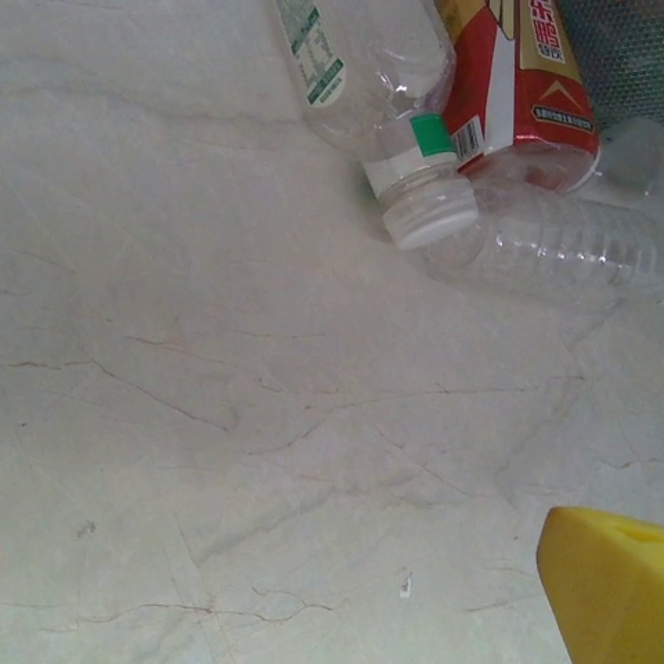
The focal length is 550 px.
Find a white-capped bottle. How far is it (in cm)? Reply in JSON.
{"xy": [370, 62], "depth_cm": 23.0}
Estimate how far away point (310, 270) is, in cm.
25.2
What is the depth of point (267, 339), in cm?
23.6
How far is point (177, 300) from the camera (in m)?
0.226
